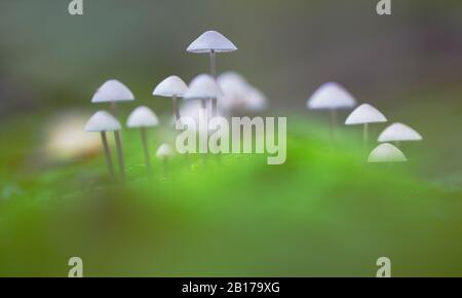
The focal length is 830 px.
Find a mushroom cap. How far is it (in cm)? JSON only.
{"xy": [331, 98], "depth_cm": 22.5}
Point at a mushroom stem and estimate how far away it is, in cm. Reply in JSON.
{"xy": [215, 76], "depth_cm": 21.4}
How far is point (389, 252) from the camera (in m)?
0.21
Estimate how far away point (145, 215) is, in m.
0.21
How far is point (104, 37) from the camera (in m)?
0.29
